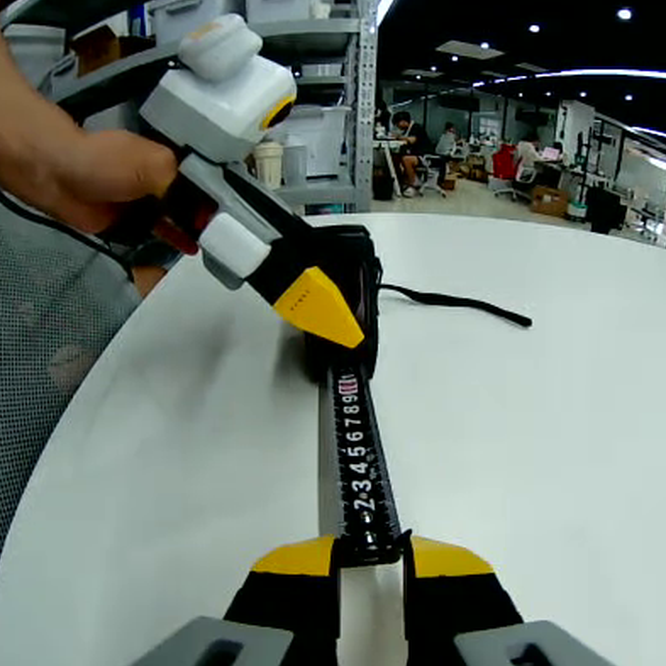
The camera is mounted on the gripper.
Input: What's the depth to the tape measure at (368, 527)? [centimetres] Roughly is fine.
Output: Around 12 centimetres.
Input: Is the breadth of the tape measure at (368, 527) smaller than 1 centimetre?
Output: No.
